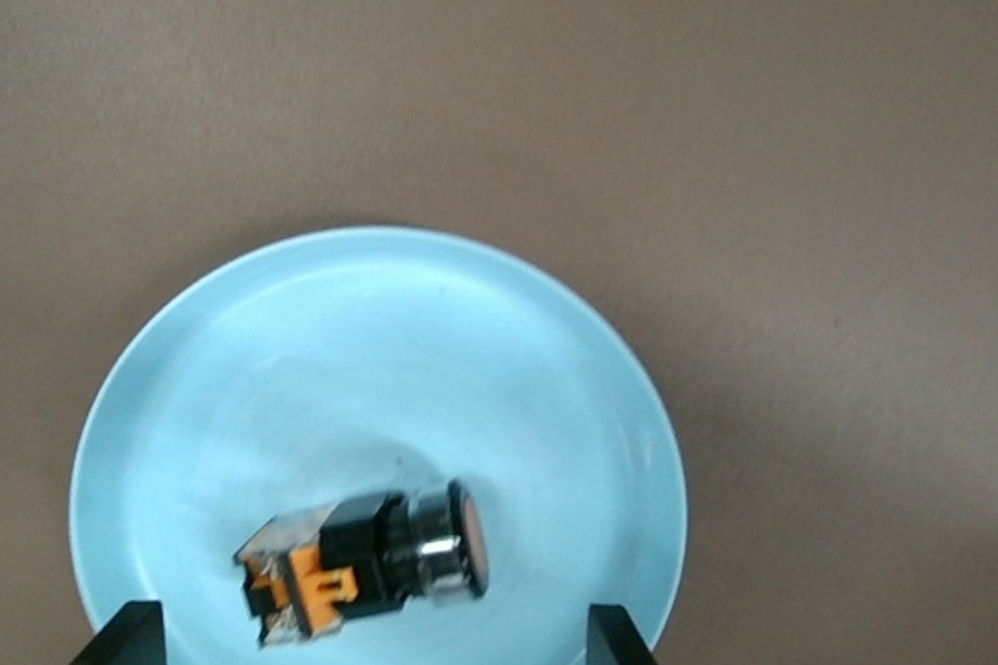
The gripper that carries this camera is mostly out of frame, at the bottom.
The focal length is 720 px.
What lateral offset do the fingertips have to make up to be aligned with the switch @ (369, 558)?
left 0.004 m
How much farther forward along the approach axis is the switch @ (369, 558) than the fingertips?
0.032 m
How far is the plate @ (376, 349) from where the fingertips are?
0.089 m
